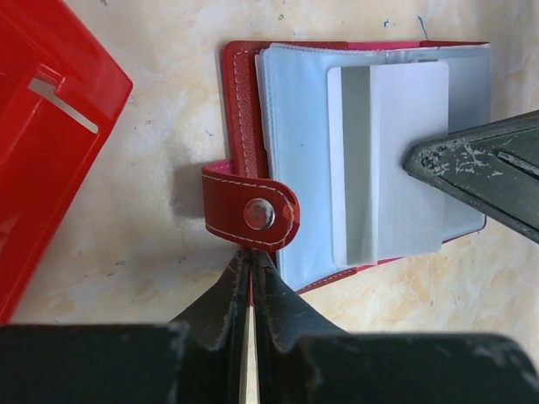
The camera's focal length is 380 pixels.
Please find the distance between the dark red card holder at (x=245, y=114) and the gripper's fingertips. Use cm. About 5.6 cm.
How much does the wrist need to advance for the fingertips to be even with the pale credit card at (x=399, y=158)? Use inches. About 1.8 in.
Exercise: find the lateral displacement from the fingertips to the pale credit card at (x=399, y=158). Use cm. Right: 6.7 cm.
